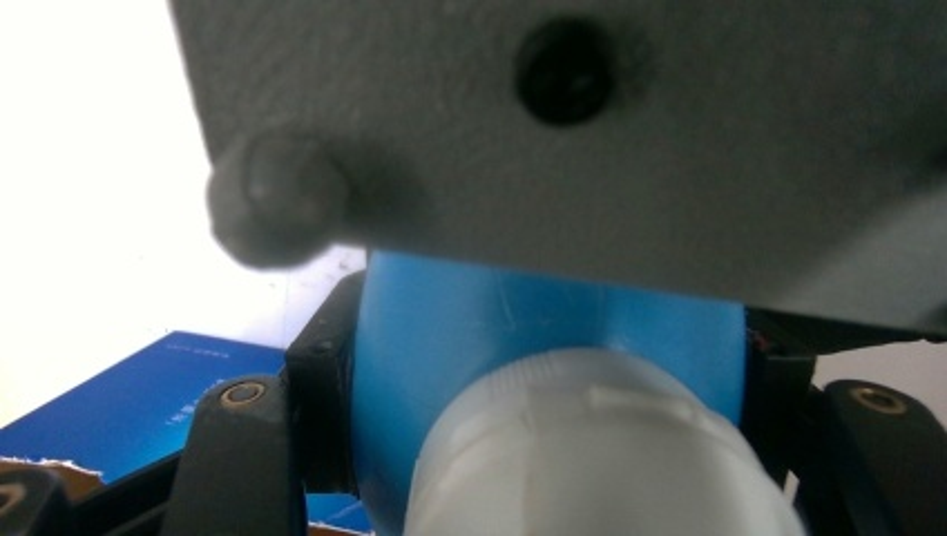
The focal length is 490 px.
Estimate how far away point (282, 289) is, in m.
0.370
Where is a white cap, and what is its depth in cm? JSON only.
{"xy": [592, 447], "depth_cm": 4.8}
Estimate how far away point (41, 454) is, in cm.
23.5
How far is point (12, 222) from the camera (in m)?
0.363
